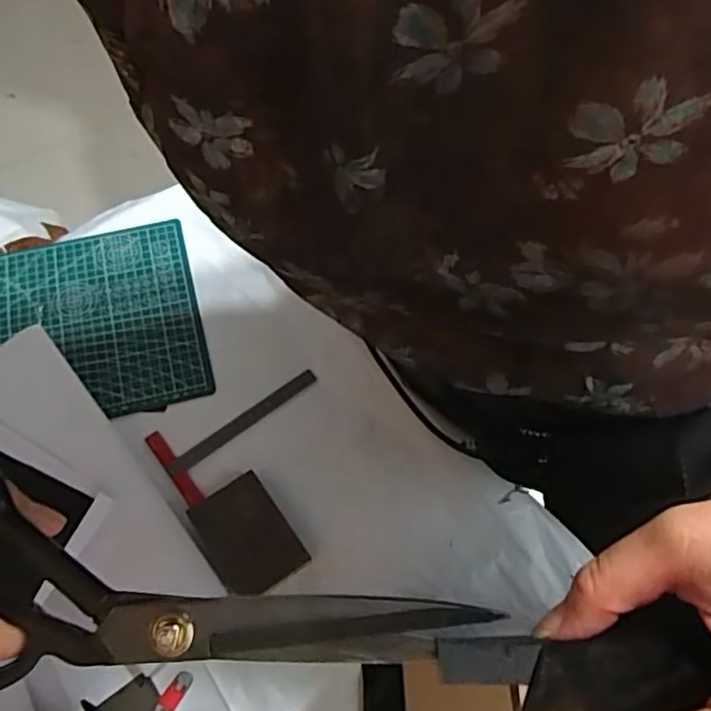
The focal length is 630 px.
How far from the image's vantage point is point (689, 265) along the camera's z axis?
0.655 ft

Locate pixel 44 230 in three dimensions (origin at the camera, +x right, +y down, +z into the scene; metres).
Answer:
(-0.492, -0.198, 0.996)

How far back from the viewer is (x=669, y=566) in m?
0.197

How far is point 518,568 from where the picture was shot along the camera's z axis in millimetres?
563

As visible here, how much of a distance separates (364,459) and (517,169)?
43.6cm

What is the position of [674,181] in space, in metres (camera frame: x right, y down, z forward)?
(0.092, -0.050, 0.182)

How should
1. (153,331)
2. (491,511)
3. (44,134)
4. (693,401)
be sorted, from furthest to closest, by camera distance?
(44,134), (153,331), (491,511), (693,401)

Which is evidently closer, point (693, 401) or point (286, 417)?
point (693, 401)

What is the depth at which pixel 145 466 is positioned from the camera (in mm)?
593

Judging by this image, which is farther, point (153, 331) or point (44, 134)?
point (44, 134)

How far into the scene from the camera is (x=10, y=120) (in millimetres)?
1636

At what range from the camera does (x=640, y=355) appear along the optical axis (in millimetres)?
350

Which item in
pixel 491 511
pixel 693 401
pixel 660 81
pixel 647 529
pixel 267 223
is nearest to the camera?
pixel 660 81

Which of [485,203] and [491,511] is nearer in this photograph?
[485,203]

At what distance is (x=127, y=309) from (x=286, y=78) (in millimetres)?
497

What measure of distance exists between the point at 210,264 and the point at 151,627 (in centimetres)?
50.8

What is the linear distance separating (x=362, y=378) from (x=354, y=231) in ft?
1.288

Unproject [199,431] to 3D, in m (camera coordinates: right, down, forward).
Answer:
(-0.150, 0.073, 0.605)

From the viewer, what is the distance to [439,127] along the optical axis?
0.204m

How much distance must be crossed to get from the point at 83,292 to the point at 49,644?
0.499m

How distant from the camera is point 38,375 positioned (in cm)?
59.2

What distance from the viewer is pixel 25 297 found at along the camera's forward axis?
657 millimetres

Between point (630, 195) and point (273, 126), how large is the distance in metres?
0.129
